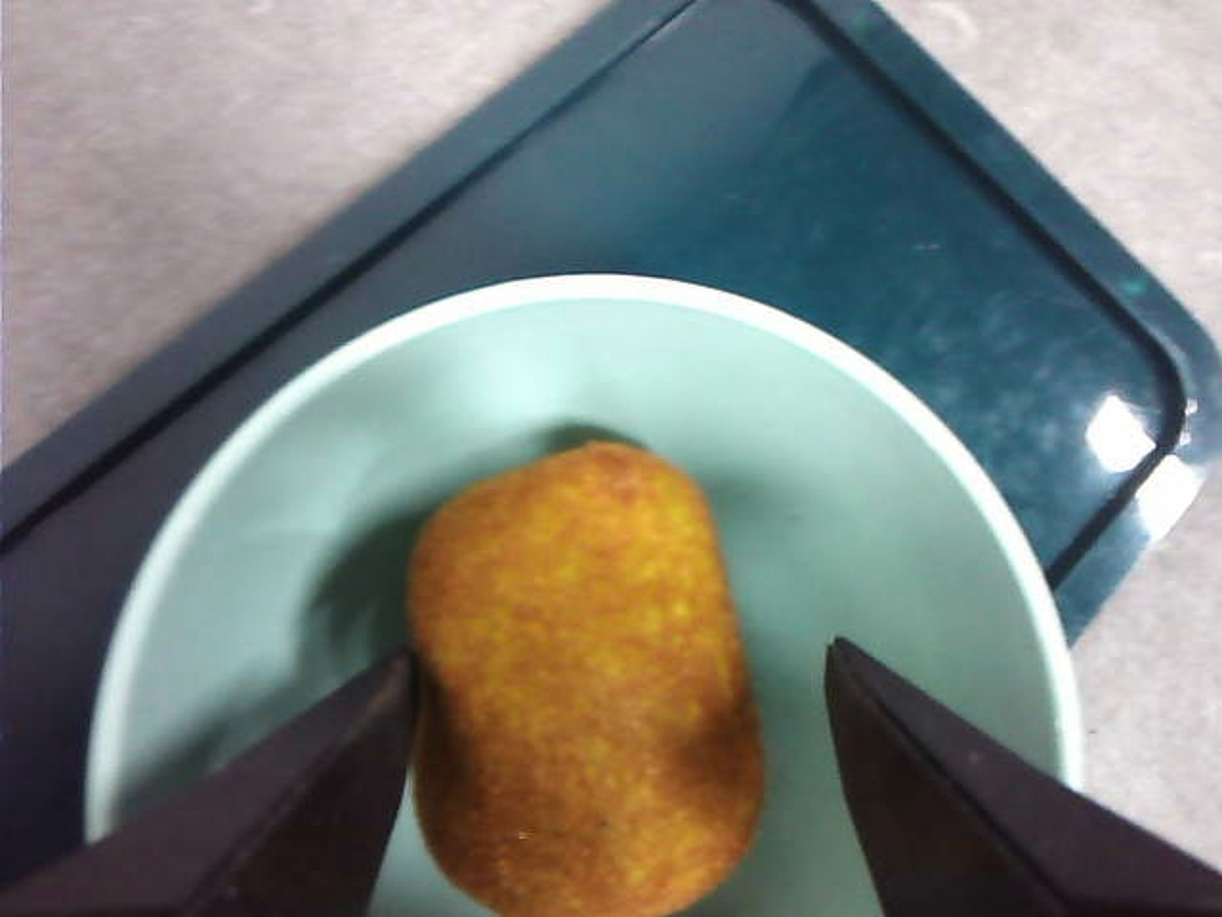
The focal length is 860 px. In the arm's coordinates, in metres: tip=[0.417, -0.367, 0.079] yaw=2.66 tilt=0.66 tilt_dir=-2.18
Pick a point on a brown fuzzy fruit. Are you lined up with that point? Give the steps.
Brown fuzzy fruit: at (583, 669)
Spot straight below the gripper: (632, 668)
Error right in the image ≈ -0.007 m
Error up in the image ≈ 0.000 m
Image right, in the arm's axes = (cos(yaw), sin(yaw)) = (cos(2.66), sin(2.66)) = (-0.886, 0.463)
Image up, in the arm's axes = (-sin(yaw), cos(yaw)) = (-0.463, -0.886)
Move = error right × image right + error up × image up = -0.007 × (-0.886, 0.463) + 0.000 × (-0.463, -0.886) = (0.006, -0.003) m
New position = tip + move = (0.417, -0.367) + (0.006, -0.003) = (0.423, -0.370) m
Length of the move = √(0.006² + (-0.003)²) = 0.007 m
Lined up (within 0.02 m)? 0.007 < 0.02, so yes
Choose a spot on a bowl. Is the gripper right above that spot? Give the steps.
Bowl: at (631, 291)
Spot straight below the gripper: (632, 668)
Error right in the image ≈ -0.001 m
Error up in the image ≈ 0.052 m
Image right, in the arm's axes = (cos(yaw), sin(yaw)) = (cos(2.66), sin(2.66)) = (-0.886, 0.463)
Image up, in the arm's axes = (-sin(yaw), cos(yaw)) = (-0.463, -0.886)
Move = error right × image right + error up × image up = -0.001 × (-0.886, 0.463) + 0.052 × (-0.463, -0.886) = (-0.023, -0.047) m
New position = tip + move = (0.417, -0.367) + (-0.023, -0.047) = (0.394, -0.414) m
Length of the move = √((-0.023)² + (-0.047)²) = 0.052 m
Lined up (within 0.02 m)? 0.052 ≥ 0.02, so no
